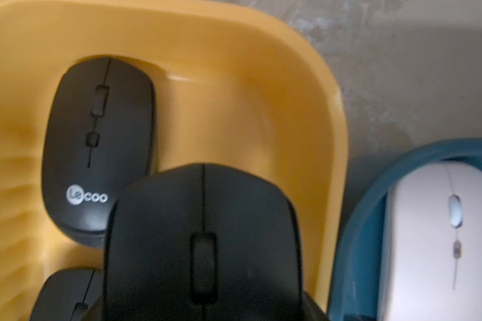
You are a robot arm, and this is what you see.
> distance camera the yellow bin @ [250, 112]
I need it in cm.
16.4 centimeters.
> Find the distance between the black mouse @ [97, 153] and the camera. I need it in cm.
14.1 centimeters.
> will need to grip the black mouse @ [97, 153], how wide is it
I need it in cm.
5.6 centimeters.
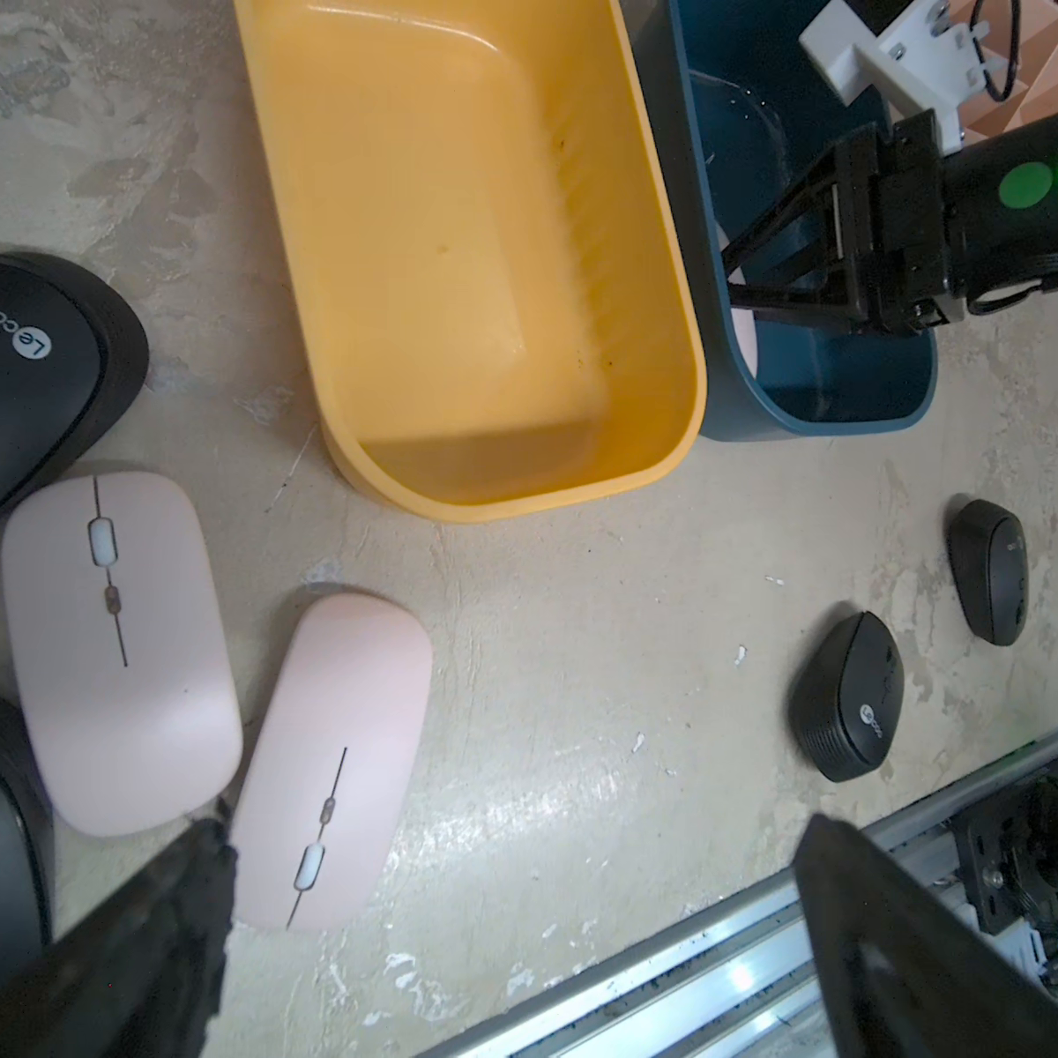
> distance camera the yellow bin @ [482, 251]
I need it in cm.
28.3 centimeters.
> Find the distance between the pale pink oval plastic mouse @ [318, 809] and the camera. I need it in cm.
20.9 centimeters.
> will need to grip the pale pink oval plastic mouse @ [318, 809], how wide is it
I need it in cm.
5.5 centimeters.
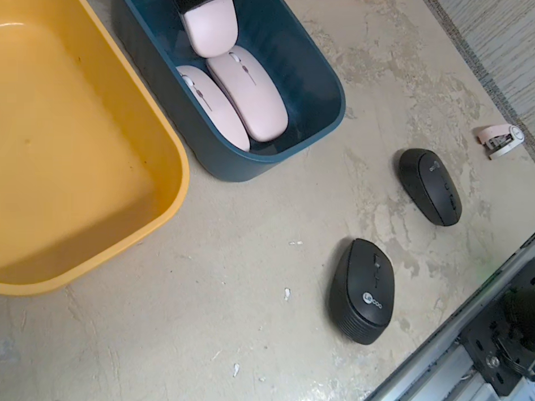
> distance camera the matte black oval mouse @ [363, 285]
I need it in cm.
35.0 centimeters.
> Find the distance between the yellow bin @ [23, 133] and the camera. I need it in cm.
30.4 centimeters.
> will need to grip the matte black oval mouse @ [363, 285], how wide is it
I need it in cm.
6.0 centimeters.
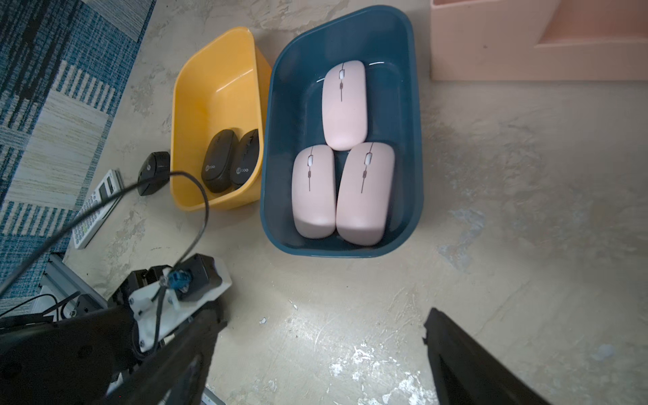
> distance camera the blue bin @ [370, 35]
I need it in cm.
26.3 centimeters.
> Find the distance between the black mouse @ [219, 155] and the camera. I need it in cm.
35.5 centimeters.
